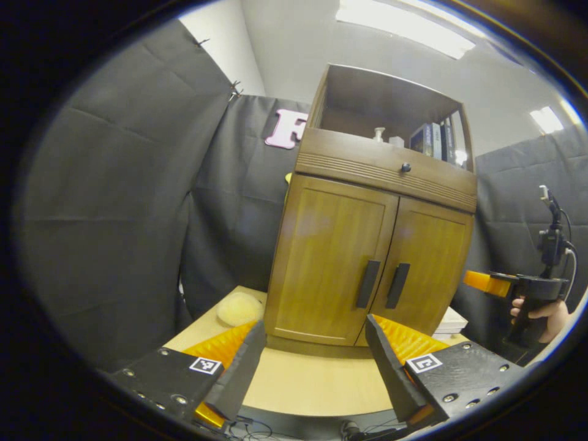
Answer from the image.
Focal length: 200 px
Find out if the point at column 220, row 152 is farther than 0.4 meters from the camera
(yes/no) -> yes
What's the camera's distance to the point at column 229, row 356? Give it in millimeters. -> 87 millimeters or so.
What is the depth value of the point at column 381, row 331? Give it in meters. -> Around 0.109 meters.
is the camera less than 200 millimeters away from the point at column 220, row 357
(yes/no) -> yes
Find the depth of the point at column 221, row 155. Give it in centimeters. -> The depth is 105.9 centimeters.
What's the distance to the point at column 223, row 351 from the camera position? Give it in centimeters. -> 9.1 centimeters from the camera.
